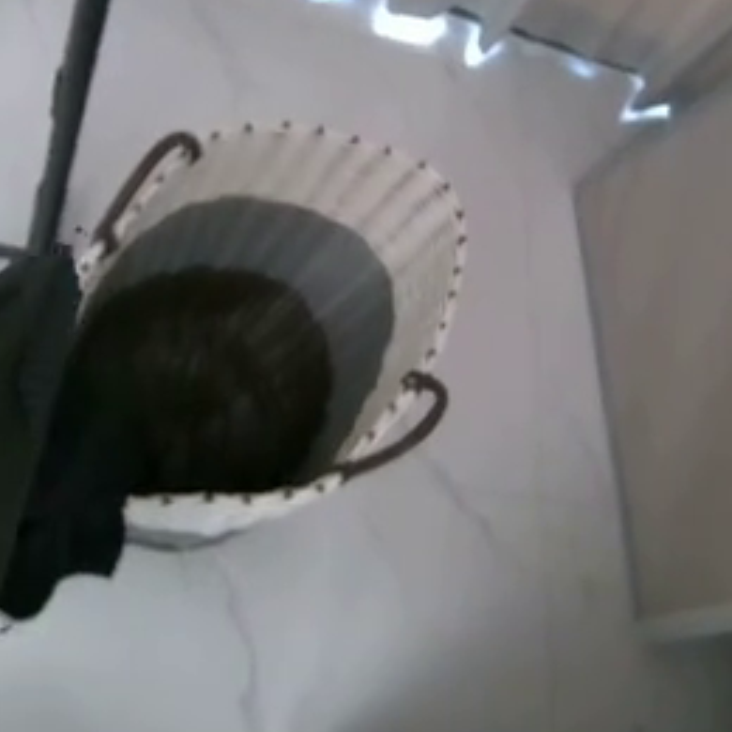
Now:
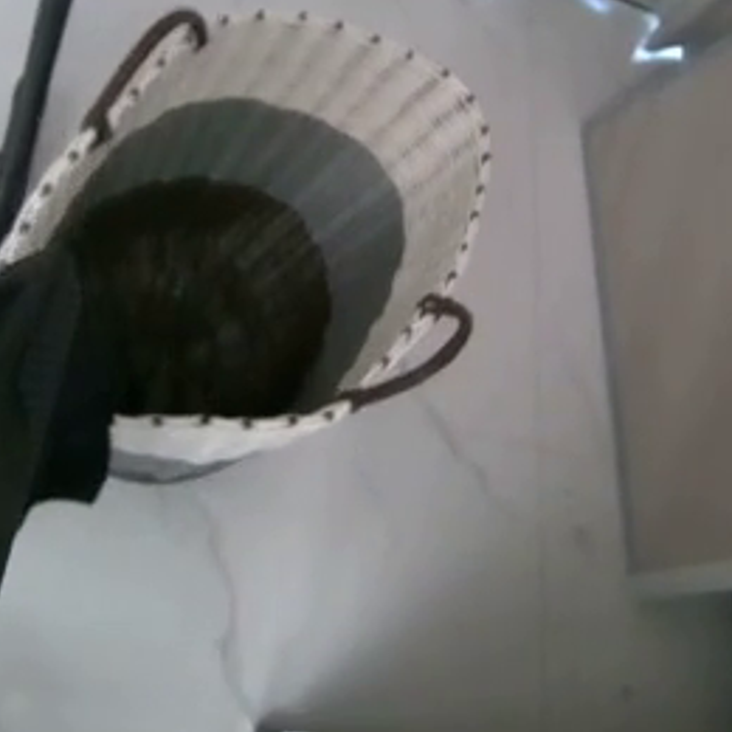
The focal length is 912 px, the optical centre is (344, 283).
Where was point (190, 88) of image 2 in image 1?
[190, 191]
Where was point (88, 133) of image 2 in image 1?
[97, 246]
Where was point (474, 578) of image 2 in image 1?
[484, 628]
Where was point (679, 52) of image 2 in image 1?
[665, 110]
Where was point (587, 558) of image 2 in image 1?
[594, 605]
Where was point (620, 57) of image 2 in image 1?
[608, 119]
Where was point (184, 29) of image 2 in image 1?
[179, 148]
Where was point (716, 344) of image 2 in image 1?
[712, 385]
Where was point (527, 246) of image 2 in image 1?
[524, 305]
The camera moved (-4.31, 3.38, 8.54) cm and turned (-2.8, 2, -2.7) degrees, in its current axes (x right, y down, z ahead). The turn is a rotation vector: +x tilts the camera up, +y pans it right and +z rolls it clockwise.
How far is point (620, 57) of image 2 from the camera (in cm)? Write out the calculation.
In image 1: (608, 119)
Lens distortion: small
Corrected for the turn = (608, 119) rotated by (2.8, -2, 2.7) degrees = (585, 86)
Disparity in x = 585 - 620 = -35 px
Pixels from centre = 585 - 344 = 241 px
Depth = (focal length * move right - pixels from centre * move ahead) / disparity = (912 * (-4.31) - 241 * 8.54) / (-35) = (-3930.72 - 2058.14) / (-35) = -5988.86 / (-35) = 171.1 cm
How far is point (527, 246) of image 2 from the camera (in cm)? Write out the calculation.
In image 1: (524, 305)
Lens distortion: small
Corrected for the turn = (524, 305) rotated by (2.8, -2, 2.7) degrees = (491, 268)
Disparity in x = 491 - 527 = -36 px
Pixels from centre = 491 - 344 = 147 px
Depth = (focal length * move right - pixels from centre * move ahead) / disparity = (912 * (-4.31) - 147 * 8.54) / (-36) = (-3930.72 - 1255.38) / (-36) = -5186.1 / (-36) = 144.1 cm
